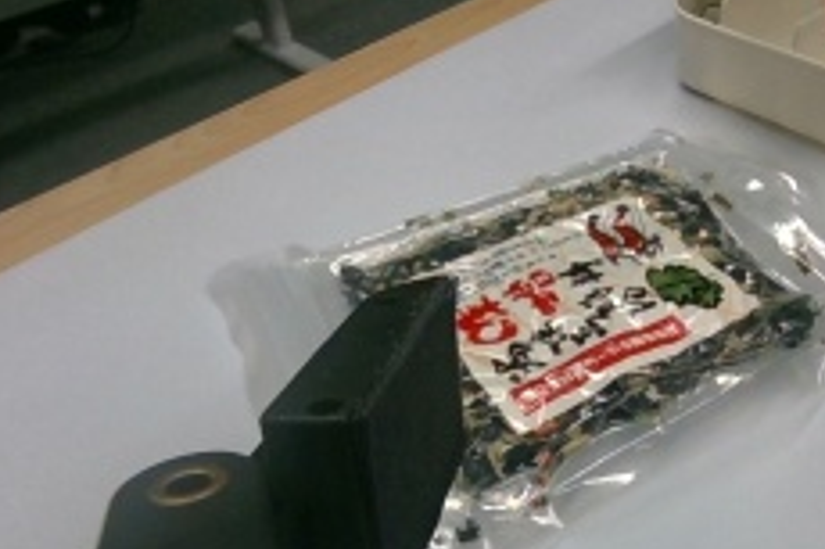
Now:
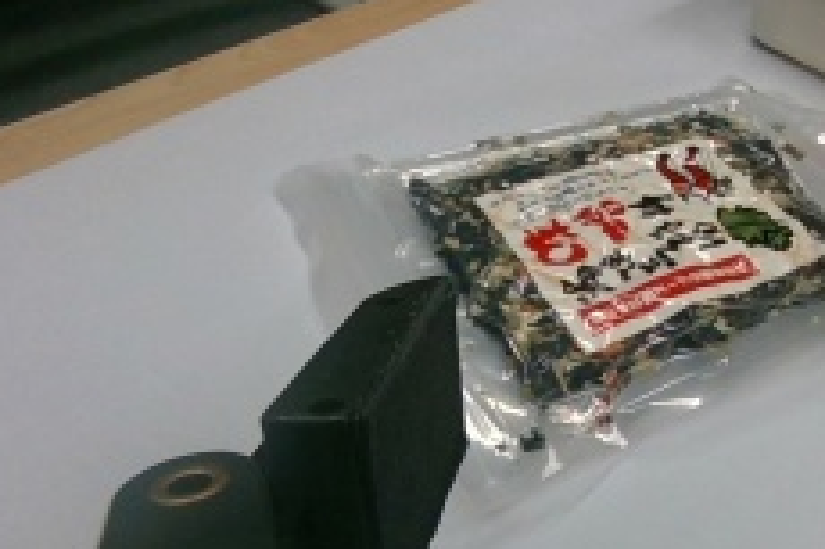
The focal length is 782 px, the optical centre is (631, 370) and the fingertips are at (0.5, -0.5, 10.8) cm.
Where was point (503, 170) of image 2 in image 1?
[433, 248]
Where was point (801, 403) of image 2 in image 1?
[739, 464]
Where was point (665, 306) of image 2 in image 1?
[596, 379]
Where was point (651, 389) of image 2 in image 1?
[585, 465]
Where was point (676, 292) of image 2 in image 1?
[606, 363]
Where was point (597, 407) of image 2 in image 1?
[531, 490]
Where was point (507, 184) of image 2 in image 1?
[437, 263]
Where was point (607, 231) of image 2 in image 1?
[538, 304]
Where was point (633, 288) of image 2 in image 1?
[563, 363]
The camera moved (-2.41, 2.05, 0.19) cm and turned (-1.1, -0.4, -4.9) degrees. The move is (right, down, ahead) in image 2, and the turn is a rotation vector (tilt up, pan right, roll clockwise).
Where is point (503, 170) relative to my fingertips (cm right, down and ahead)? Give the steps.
Match in image 1: (433, 248)
Lens distortion: small
Corrected for the turn = (433, 248) rotated by (1.1, 0.4, 4.9) degrees = (450, 217)
Shift in x = 450 - 503 = -53 px
Pixels from centre = 450 - 631 = -181 px
Depth = (focal length × move right - pixels from centre × move ahead) / shift = (782 × (-2.41) - (-181) × 0.19) / (-53) = (-1884.62 - (-34.39)) / (-53) = -1850.23 / (-53) = 34.9 cm
Right of the camera = (x - centre x) × depth / focal length = (503 - 631) × 34.9 / 782 = -5.7 cm
Down from the camera = (y - centre y) × depth / focal length = (170 - 370) × 34.9 / 782 = -8.9 cm
Offset = (right, down, depth) - fingertips = (-5.7, -8.9, 34.9) - (0.5, -0.5, 10.8) = (-6.2, -8.4, 24.1) cm
Between the fingers? no
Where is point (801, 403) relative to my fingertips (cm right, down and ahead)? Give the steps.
Match in image 1: (739, 464)
Lens distortion: small
Corrected for the turn = (739, 464) rotated by (1.1, 0.4, 4.9) degrees = (737, 458)
Shift in x = 737 - 801 = -64 px
Pixels from centre = 737 - 631 = 106 px
Depth = (focal length × move right - pixels from centre × move ahead) / shift = (782 × (-2.41) - 106 × 0.19) / (-64) = (-1884.62 - 20.14) / (-64) = -1904.76 / (-64) = 29.8 cm
Right of the camera = (x - centre x) × depth / focal length = (801 - 631) × 29.8 / 782 = 6.5 cm
Down from the camera = (y - centre y) × depth / focal length = (403 - 370) × 29.8 / 782 = 1.3 cm
Offset = (right, down, depth) - fingertips = (6.5, 1.3, 29.8) - (0.5, -0.5, 10.8) = (6.0, 1.8, 19.0) cm
Between the fingers? no
